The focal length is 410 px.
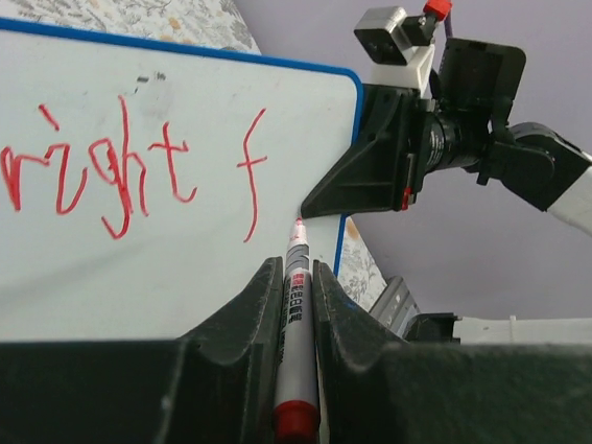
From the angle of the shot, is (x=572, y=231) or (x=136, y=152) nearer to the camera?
(x=136, y=152)

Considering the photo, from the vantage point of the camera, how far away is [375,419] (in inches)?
1.74

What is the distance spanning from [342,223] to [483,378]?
12.97 inches

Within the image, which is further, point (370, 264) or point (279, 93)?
point (370, 264)

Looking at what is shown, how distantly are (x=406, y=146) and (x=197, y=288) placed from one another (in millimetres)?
202

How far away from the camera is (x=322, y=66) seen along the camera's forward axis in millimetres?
301

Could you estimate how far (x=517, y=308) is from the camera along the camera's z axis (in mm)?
719

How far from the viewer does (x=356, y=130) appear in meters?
0.334

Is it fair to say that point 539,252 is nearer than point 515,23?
No

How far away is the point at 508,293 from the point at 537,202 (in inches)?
16.23

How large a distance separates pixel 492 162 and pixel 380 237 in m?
0.444

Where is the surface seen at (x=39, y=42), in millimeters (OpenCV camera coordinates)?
(-131, -92, 209)

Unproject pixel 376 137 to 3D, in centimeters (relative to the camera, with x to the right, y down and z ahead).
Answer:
(6.5, -6.8, 32.7)

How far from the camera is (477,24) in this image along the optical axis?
628 millimetres

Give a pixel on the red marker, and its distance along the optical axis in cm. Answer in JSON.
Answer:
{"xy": [293, 323], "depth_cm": 11.0}

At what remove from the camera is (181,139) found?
0.851 ft

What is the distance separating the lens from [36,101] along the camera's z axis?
21.4 cm

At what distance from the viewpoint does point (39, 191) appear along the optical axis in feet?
0.732
